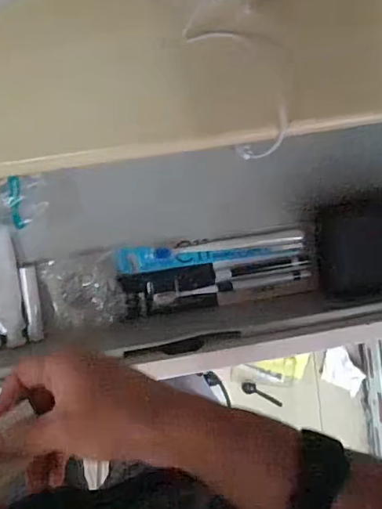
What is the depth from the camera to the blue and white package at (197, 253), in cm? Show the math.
Edge pixels: (114, 263), (304, 239)
Physical size across the view ≈ 21.8 cm
Size in pixels = √((304 - 114)² + (263 - 239)²) = 192 px
Focal length ≈ 490 px
Distance from the camera = focal length × physical size / size in pixels = 490 × 21.8 / 192 = 55.6 cm
